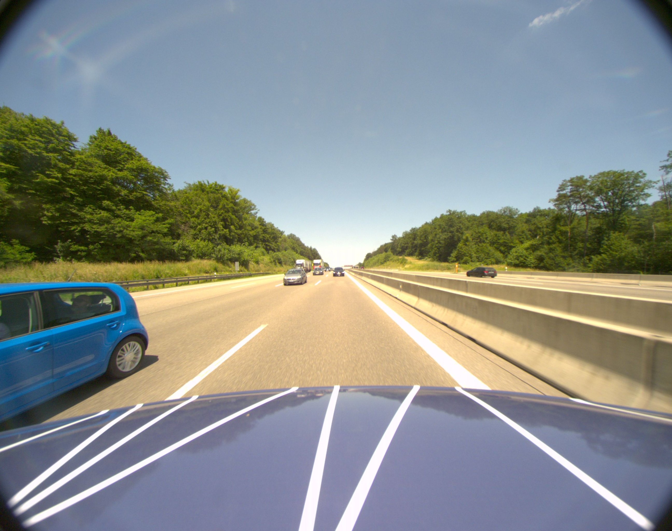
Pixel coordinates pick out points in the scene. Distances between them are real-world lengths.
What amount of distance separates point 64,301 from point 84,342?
56 centimetres

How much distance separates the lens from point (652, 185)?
44122 mm

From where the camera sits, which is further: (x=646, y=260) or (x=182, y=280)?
(x=646, y=260)

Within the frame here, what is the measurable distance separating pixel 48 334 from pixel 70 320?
0.74 feet

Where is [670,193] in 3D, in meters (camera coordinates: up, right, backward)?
(14.72, 65.93, -46.68)

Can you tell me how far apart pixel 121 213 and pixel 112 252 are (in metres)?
4.98

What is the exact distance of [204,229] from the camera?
49129 mm

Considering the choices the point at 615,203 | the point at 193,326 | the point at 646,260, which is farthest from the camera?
the point at 615,203

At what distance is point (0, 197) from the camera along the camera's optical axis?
828 inches

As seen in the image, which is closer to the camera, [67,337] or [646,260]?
[67,337]

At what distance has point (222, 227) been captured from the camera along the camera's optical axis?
49509mm

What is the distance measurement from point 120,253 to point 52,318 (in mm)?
36036

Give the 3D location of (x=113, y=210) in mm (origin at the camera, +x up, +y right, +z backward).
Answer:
(6949, -27128, -28622)

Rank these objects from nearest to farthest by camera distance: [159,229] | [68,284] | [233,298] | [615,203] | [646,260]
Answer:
[233,298] < [68,284] < [159,229] < [646,260] < [615,203]

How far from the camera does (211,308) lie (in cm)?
1025

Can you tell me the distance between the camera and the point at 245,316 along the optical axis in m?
8.27

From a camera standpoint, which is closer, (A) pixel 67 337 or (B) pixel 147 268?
(A) pixel 67 337

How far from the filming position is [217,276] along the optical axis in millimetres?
33826

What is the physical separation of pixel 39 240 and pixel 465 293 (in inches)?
1597

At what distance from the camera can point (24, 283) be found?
16117 millimetres

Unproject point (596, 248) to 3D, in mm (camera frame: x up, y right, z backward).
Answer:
(4386, 58515, -53321)

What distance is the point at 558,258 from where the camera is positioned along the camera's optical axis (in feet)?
165

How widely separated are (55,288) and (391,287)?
796 inches
